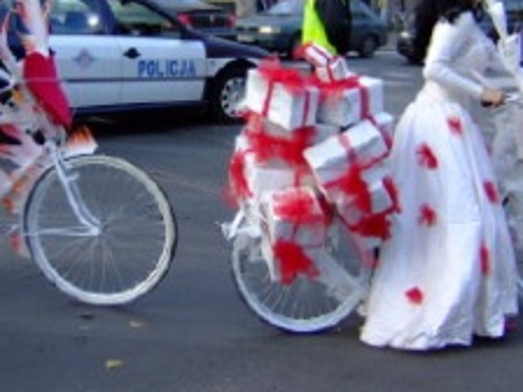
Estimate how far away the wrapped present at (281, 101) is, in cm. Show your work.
Edges: (244, 97), (319, 97)
Physical span ≈ 32.0 cm
Apparent span = 319 − 244 = 75 px
Focal length ≈ 1080 px
Distance from the camera = focal length × physical span ÷ apparent span = 1080 × 32.0 ÷ 75 = 460.8 cm
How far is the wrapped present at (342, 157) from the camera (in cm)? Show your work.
Edges: (310, 169), (386, 135)
Physical span ≈ 35.5 cm
Apparent span = √((386 − 310)² + (169 − 135)²) = 83 px
Distance from the camera = focal length × physical span ÷ apparent span = 1080 × 35.5 ÷ 83 = 461.9 cm
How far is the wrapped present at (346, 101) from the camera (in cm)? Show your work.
Edges: (318, 100), (383, 100)
Physical span ≈ 28.2 cm
Apparent span = 383 − 318 = 65 px
Distance from the camera = focal length × physical span ÷ apparent span = 1080 × 28.2 ÷ 65 = 468.6 cm
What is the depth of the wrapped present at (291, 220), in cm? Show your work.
Edges: (264, 216), (327, 216)
Physical span ≈ 27.5 cm
Apparent span = 327 − 264 = 63 px
Distance from the camera = focal length × physical span ÷ apparent span = 1080 × 27.5 ÷ 63 = 471.4 cm
